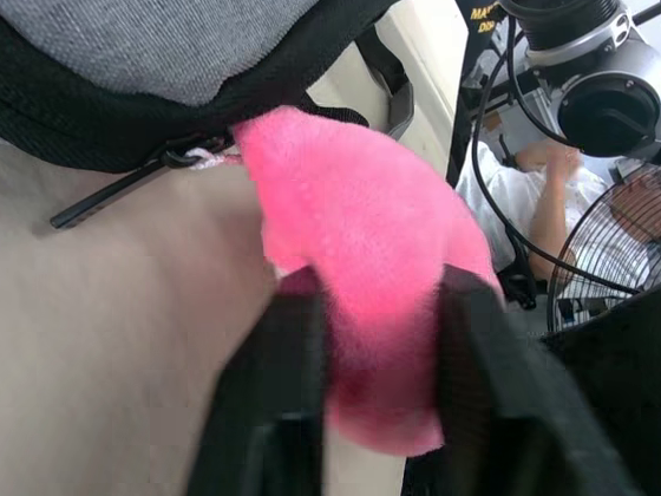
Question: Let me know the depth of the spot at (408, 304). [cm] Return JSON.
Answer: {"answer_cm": 7.9}

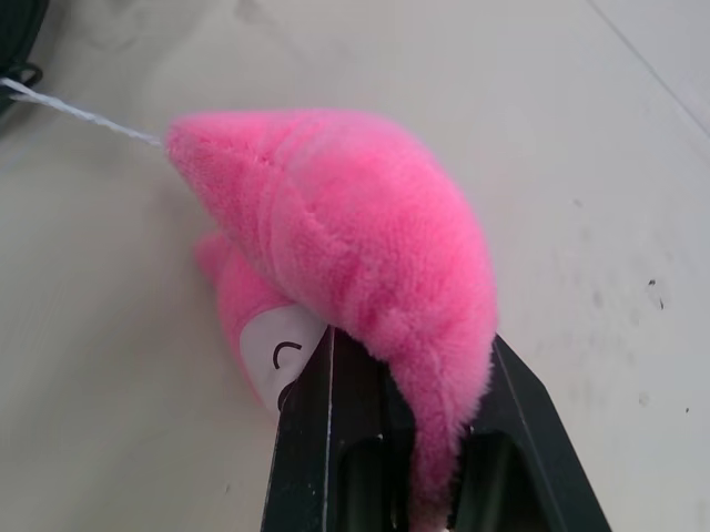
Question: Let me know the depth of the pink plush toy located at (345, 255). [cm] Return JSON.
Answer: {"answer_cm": 6.1}

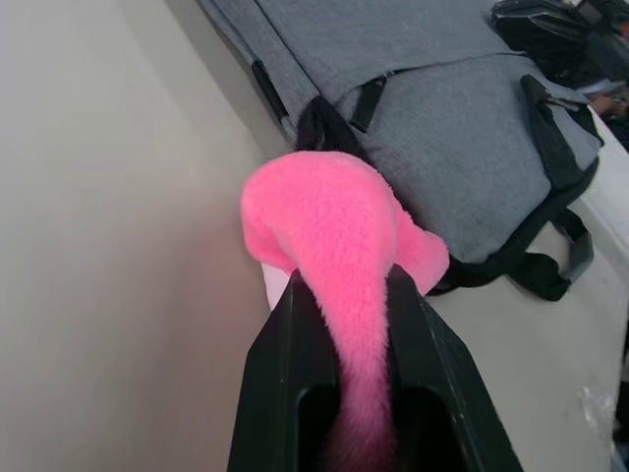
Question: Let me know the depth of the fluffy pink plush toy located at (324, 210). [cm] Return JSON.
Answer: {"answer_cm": 7.9}

